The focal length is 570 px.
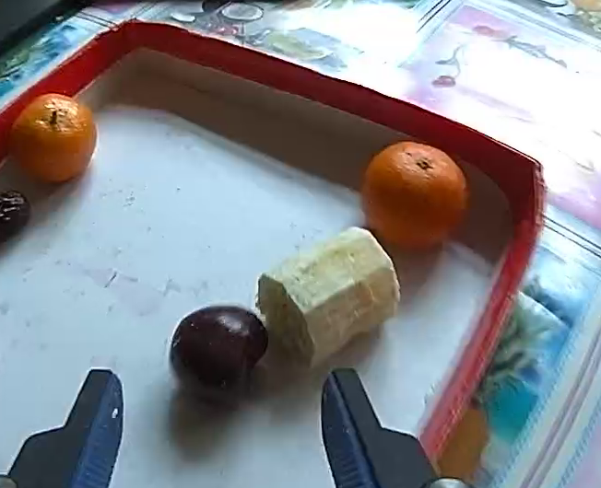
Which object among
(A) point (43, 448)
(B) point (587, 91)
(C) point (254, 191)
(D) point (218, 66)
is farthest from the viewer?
(B) point (587, 91)

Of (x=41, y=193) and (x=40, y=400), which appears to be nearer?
(x=40, y=400)

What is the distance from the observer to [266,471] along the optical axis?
15.6 centimetres

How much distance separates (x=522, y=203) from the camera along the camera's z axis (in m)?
0.193

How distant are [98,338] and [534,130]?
0.205m

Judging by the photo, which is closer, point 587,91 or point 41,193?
point 41,193

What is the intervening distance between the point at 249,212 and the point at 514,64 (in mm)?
167

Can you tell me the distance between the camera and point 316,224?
20.8cm

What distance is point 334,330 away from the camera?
0.162 meters

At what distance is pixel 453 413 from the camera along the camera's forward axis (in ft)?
0.461

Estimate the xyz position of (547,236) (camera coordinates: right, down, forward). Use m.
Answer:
(0.098, -0.003, 0.208)

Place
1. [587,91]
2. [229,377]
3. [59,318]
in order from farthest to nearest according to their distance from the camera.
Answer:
[587,91] > [59,318] > [229,377]

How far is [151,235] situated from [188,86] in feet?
0.269

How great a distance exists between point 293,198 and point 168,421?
95 millimetres

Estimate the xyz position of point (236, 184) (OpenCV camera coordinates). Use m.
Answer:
(-0.025, -0.023, 0.220)

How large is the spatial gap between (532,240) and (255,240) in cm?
9.6

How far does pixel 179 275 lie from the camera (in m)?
0.196

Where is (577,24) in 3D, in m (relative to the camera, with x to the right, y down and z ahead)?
(0.174, -0.132, 0.300)

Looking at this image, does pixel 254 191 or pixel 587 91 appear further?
pixel 587 91

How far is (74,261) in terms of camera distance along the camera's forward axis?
200 millimetres

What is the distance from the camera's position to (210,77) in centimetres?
24.6

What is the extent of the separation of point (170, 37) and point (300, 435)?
18.3 cm

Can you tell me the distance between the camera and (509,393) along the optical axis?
0.565ft
